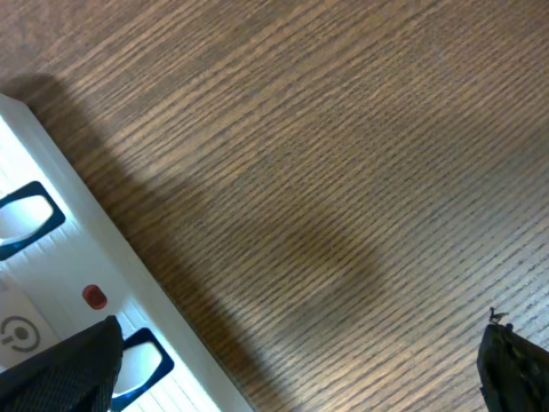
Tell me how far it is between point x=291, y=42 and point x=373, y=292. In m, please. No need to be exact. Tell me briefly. Roughly 0.09m in a straight line.
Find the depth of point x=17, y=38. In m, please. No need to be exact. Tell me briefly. Close to 0.14m.
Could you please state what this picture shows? The picture shows a brown wood-grain surface with part of a silver-white device bearing dark-framed white parts and a small red element at the left, and dark gripper fingertips at the lower edges.
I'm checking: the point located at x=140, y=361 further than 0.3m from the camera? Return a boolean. false
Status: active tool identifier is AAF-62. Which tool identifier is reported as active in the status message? The active tool identifier is AAF-62.
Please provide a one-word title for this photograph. Tabletop
